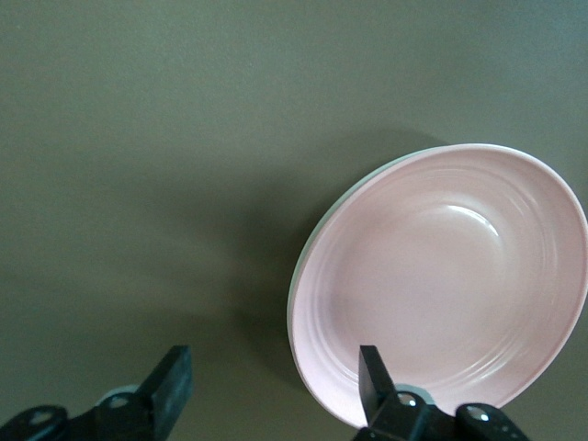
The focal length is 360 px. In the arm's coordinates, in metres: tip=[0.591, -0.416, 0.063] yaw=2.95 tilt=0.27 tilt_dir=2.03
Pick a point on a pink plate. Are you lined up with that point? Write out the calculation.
Pink plate: at (447, 261)
Where the gripper would land: (263, 292)
Error right in the image ≈ 0.120 m
Error up in the image ≈ 0.014 m
Image right, in the arm's axes = (cos(yaw), sin(yaw)) = (cos(2.95), sin(2.95)) = (-0.982, 0.190)
Image up, in the arm's axes = (-sin(yaw), cos(yaw)) = (-0.190, -0.982)
Move = error right · image right + error up · image up = 0.120 · (-0.982, 0.190) + 0.014 · (-0.190, -0.982) = (-0.120, 0.009) m
Goal = tip + move = (0.591, -0.416) + (-0.120, 0.009) = (0.471, -0.407) m
Length of the move = √((-0.120)² + 0.009²) = 0.120 m
Lined up (within 0.02 m)? 0.120 ≥ 0.02, so no
